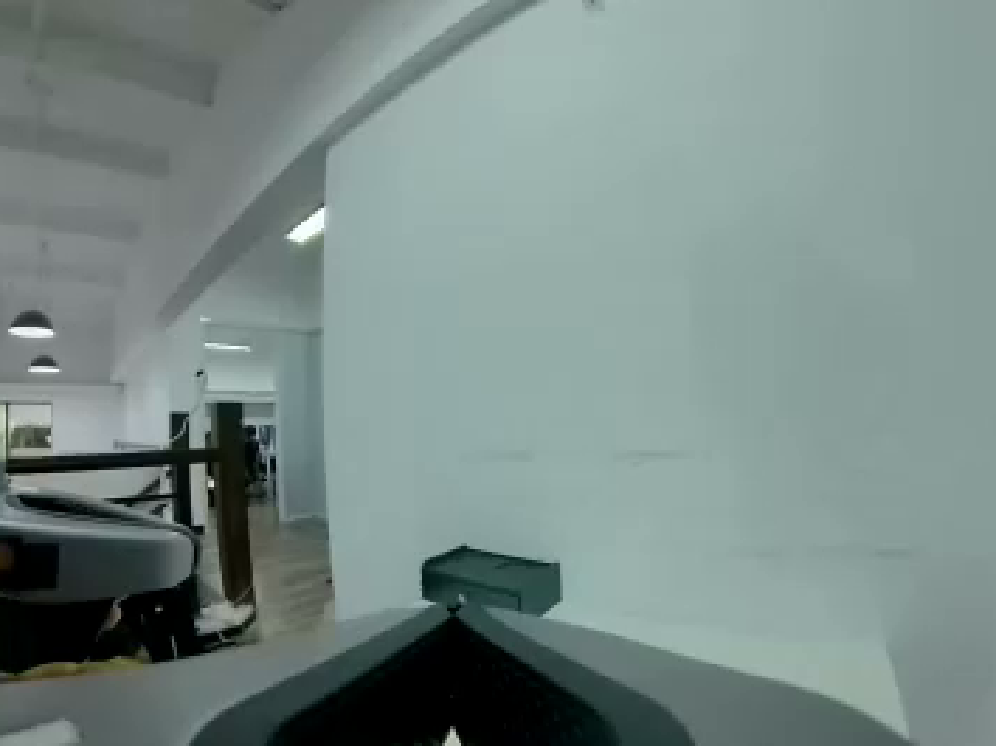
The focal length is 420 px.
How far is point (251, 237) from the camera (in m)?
1.992
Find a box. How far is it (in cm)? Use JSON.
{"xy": [490, 581], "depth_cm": 72.3}
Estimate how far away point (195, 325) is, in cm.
406.4
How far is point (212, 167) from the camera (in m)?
2.132
